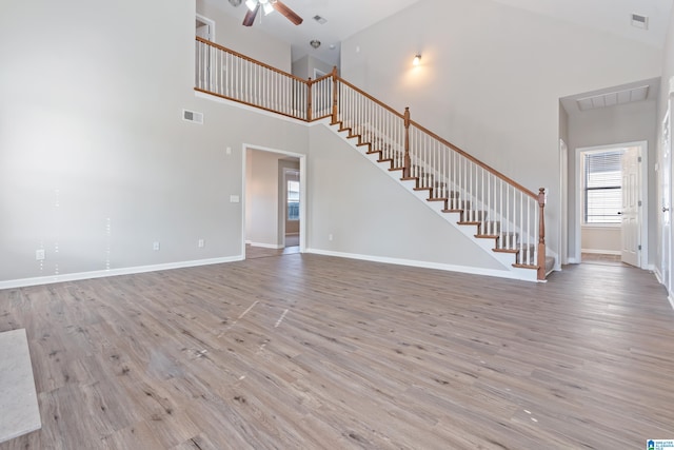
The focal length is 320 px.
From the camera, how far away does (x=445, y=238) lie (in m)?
5.07

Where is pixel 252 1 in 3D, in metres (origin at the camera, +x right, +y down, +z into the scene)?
(-1.16, -3.06, 4.38)

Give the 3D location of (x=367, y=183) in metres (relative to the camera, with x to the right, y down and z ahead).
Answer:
(0.57, -0.78, 6.11)

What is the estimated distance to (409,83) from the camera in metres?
6.64

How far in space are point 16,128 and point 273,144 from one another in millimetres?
3714

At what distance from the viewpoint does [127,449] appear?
1208mm

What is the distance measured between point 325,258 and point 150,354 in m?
4.37

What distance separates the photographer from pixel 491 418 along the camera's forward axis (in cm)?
140

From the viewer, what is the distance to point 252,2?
4.39 m

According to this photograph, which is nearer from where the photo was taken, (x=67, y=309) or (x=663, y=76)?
(x=67, y=309)

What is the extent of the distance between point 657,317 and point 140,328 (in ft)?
14.2

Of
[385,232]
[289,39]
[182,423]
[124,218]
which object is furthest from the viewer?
[289,39]

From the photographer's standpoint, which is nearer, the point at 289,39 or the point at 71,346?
the point at 71,346

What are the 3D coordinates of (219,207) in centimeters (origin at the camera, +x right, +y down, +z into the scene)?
(-210, -32, 573)

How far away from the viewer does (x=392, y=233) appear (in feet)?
18.8

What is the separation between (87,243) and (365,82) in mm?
6294

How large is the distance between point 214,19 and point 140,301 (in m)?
6.28

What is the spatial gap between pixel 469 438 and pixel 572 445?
39cm

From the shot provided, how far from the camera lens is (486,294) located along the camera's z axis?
3570 mm

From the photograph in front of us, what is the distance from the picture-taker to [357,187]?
6.26 meters

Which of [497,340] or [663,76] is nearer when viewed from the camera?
[497,340]

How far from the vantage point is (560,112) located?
16.8 feet

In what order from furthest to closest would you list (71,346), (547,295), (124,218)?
(124,218) → (547,295) → (71,346)
